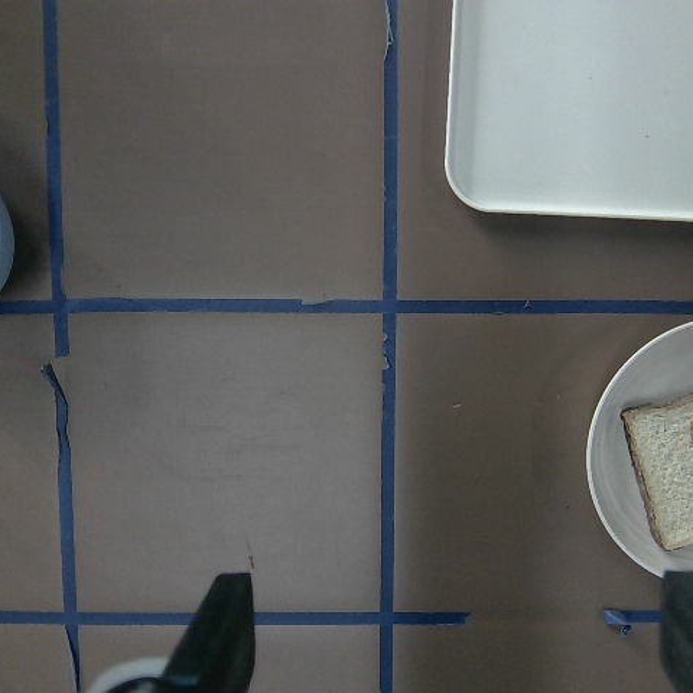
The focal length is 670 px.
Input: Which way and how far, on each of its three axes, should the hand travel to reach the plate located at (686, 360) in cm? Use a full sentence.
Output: Reaching the plate located at (686, 360) means the fingers travel 19.4 centimeters right, 1.2 centimeters up and 33.3 centimeters forward.
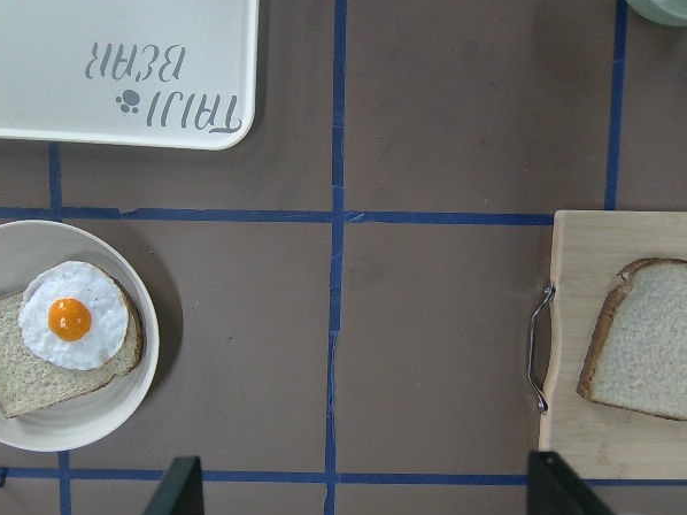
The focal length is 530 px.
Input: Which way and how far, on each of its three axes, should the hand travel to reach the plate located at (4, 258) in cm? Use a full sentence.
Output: Reaching the plate located at (4, 258) means the fingers travel 28.4 centimeters left, 3.7 centimeters up and 29.9 centimeters forward.
